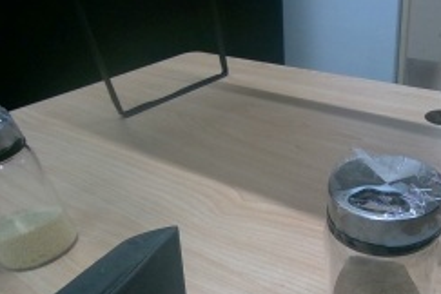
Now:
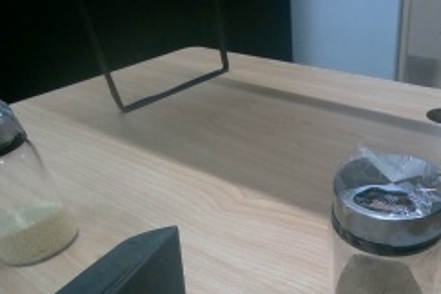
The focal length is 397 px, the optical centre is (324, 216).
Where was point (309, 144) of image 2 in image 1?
[307, 147]
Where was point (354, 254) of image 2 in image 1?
[351, 256]
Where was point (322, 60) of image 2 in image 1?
[319, 64]
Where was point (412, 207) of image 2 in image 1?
[406, 207]
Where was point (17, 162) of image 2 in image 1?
[16, 167]
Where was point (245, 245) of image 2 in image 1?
[244, 248]
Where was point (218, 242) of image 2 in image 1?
[217, 245]
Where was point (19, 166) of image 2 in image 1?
[18, 171]
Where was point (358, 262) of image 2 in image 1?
[354, 263]
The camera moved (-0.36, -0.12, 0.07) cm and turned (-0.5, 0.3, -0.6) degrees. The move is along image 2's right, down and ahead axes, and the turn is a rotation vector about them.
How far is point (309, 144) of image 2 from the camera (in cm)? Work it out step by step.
Match in image 1: (307, 147)
Lens distortion: small
With the camera's turn undone = (307, 147) rotated by (0.5, -0.3, 0.6) degrees = (306, 143)
Shift in x = 306 - 309 = -3 px, too small to triangulate
Estimated depth: about 51.2 cm
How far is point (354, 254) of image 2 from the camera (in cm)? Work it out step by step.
Match in image 1: (351, 256)
Lens distortion: small
With the camera's turn undone = (351, 256) rotated by (0.5, -0.3, 0.6) degrees = (348, 253)
Shift in x = 348 - 354 = -6 px, too small to triangulate
Estimated depth: about 20.9 cm
